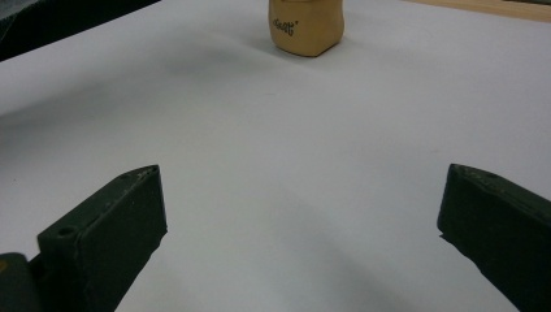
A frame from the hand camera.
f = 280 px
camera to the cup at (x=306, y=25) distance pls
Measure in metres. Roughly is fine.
The cup at (x=306, y=25) sits about 0.28 m away.

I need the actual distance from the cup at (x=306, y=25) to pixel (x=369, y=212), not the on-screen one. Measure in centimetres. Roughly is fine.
Just about 20 cm.

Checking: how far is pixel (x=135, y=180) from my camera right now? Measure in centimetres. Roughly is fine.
8 cm or so.

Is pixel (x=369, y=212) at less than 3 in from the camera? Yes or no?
no

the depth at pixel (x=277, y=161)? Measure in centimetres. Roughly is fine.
Around 21 cm.

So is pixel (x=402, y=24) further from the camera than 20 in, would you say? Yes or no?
no

